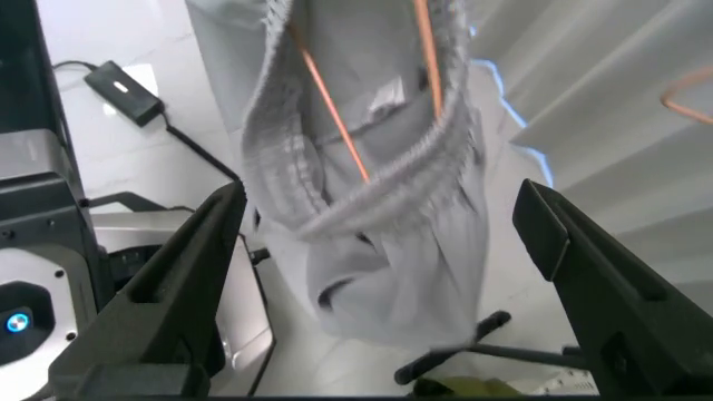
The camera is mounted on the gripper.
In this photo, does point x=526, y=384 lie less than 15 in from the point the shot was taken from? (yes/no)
No
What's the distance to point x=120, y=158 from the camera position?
40.5 in
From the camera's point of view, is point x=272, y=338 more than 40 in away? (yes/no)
No
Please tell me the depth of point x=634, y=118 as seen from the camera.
39.8 in
